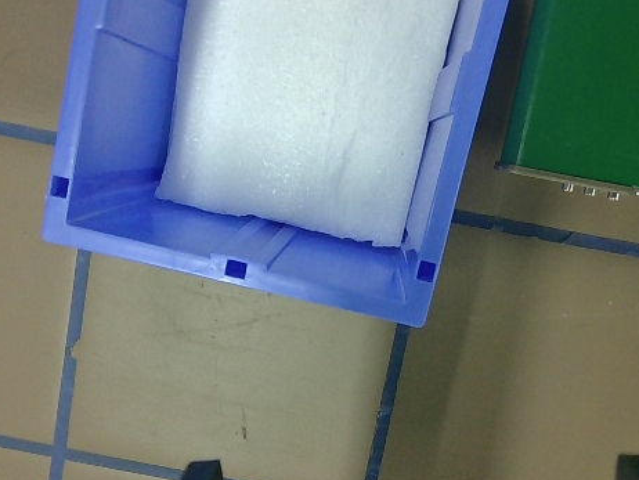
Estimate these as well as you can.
Check which of point [609, 74] and point [462, 112] is farther from the camera. Tell me briefly.
Point [609, 74], by depth.
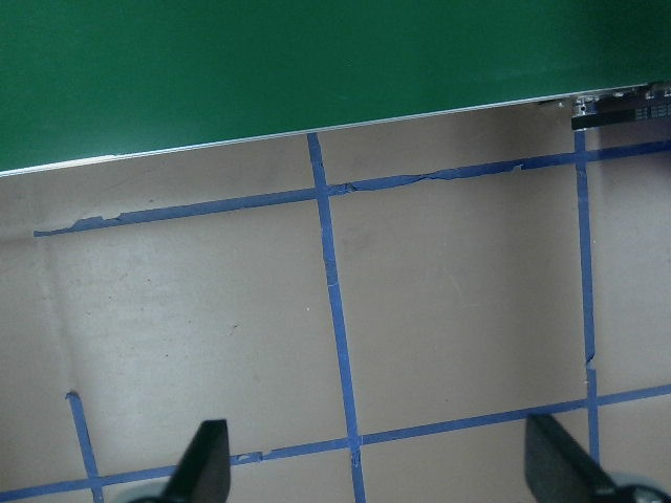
Check which of point [583, 82] and point [319, 225] is farther from the camera. Tell me briefly.
Point [319, 225], by depth.
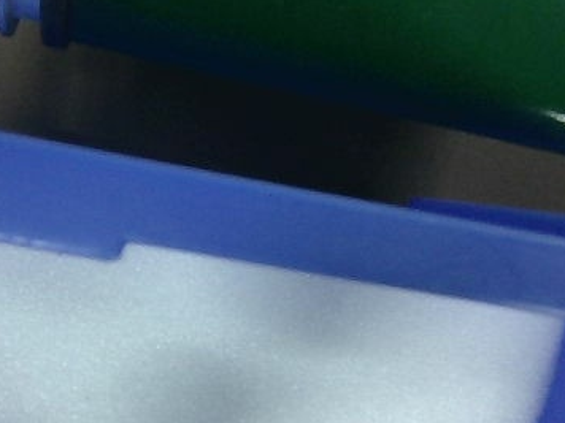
Check which of point [470, 268] and point [446, 168] is farther from the camera. Tell me briefly.
Point [446, 168], by depth.
